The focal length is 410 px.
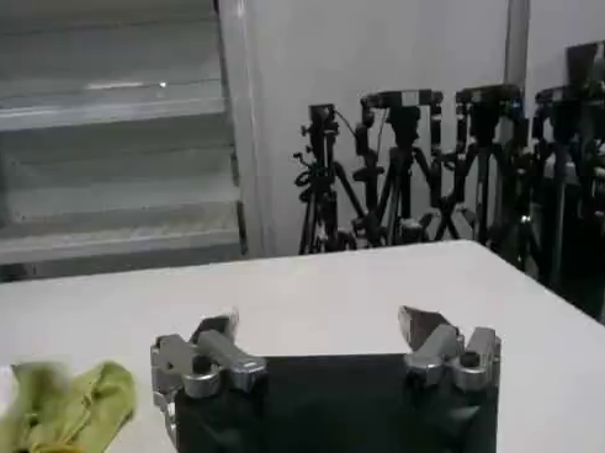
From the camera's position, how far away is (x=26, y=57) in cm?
143.2

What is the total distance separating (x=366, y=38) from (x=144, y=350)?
1512mm

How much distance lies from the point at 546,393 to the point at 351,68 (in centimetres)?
151.2

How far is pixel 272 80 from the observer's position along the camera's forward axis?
1.62 meters

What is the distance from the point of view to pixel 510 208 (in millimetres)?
1215

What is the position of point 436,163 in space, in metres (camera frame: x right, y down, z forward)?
(0.457, -0.215, 1.377)

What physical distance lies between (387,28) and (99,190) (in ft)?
4.15

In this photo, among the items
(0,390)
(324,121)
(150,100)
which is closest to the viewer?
(0,390)

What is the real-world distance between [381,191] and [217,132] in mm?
620

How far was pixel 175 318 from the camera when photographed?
0.55m

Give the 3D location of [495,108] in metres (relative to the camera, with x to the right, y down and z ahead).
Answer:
(0.603, -0.366, 1.257)

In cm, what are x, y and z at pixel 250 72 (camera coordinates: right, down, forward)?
(-20.0, -60.0, 160.1)

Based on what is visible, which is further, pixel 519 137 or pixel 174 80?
pixel 174 80

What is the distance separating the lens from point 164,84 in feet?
4.86

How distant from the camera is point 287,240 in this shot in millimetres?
1741

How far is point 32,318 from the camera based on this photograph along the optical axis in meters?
0.59

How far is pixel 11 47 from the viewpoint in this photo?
1.42 meters

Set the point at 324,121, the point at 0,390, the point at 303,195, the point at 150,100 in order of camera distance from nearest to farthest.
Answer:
the point at 0,390 → the point at 324,121 → the point at 303,195 → the point at 150,100

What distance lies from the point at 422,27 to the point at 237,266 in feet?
4.54

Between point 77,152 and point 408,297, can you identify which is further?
point 77,152

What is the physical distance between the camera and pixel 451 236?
4.712ft

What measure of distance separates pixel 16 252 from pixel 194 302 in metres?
0.88

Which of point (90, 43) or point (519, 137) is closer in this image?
point (519, 137)
